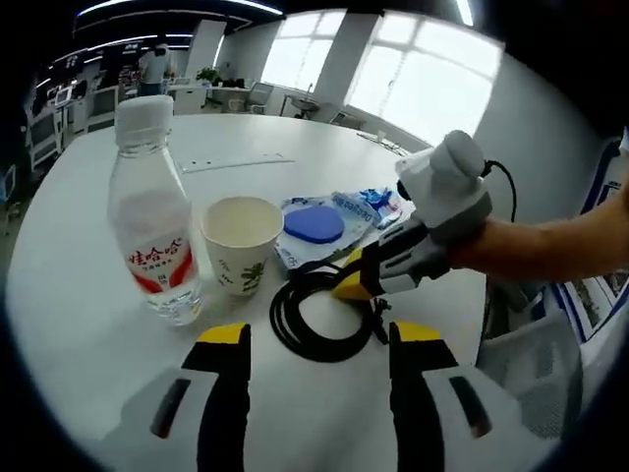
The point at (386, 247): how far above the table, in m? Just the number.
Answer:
0.070
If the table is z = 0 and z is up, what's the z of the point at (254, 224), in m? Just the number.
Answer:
0.058
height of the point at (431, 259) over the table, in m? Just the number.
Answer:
0.110
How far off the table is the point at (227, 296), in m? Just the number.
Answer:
0.000
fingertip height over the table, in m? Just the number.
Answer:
0.076
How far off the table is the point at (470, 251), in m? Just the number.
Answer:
0.133
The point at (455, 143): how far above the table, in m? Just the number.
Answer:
0.198
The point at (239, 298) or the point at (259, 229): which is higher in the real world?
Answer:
point at (259, 229)
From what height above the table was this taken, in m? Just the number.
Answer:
0.188
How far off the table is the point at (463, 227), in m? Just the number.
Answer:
0.147
